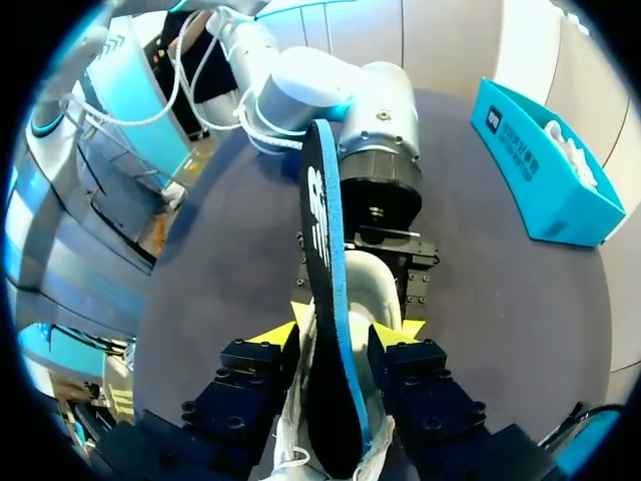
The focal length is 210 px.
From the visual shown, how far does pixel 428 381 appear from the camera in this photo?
0.064 meters

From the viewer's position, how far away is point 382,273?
0.400 ft

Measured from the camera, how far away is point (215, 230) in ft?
0.977

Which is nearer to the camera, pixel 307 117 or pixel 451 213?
pixel 307 117

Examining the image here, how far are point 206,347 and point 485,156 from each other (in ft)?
1.919

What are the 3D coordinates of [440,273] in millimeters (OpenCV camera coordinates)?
(127, 32, 230)

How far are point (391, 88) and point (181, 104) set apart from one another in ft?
9.066

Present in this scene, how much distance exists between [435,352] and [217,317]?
0.826ft

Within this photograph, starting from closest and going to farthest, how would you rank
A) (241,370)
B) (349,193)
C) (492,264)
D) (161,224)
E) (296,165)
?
1. (241,370)
2. (349,193)
3. (492,264)
4. (296,165)
5. (161,224)

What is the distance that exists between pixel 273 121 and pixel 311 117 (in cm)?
5.1

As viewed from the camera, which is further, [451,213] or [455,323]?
[451,213]

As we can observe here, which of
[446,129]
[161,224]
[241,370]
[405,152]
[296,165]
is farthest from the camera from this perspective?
[161,224]

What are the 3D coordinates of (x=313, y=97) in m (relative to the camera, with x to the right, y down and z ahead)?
(-0.023, -0.167, 0.193)

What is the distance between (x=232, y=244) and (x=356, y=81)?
28.1cm

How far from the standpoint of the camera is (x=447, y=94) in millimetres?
497

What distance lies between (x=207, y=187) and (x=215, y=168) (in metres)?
0.060

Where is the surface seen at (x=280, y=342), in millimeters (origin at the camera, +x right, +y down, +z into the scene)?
(-25, 45, 90)

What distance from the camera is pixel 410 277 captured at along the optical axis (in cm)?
18.0

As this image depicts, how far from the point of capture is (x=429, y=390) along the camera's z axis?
5.9 centimetres

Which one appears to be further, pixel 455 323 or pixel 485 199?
pixel 485 199

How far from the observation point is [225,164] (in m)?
0.385

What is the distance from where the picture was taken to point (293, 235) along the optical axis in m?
0.277

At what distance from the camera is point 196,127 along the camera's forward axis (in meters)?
1.980
